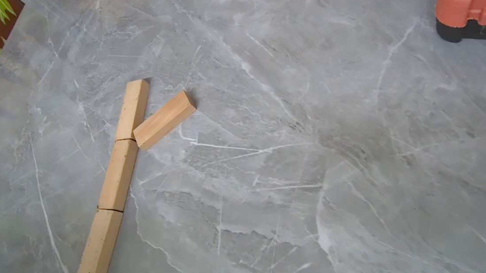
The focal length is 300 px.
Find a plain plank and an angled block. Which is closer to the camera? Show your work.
Plain plank: pixel (172, 115), depth: about 33.5 cm
Angled block: pixel (92, 271), depth: about 29.6 cm
Comparison: 29.6 < 33.5
Closer to the camera: angled block
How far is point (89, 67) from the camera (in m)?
0.446
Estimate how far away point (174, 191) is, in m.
0.313
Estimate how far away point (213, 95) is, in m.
0.341
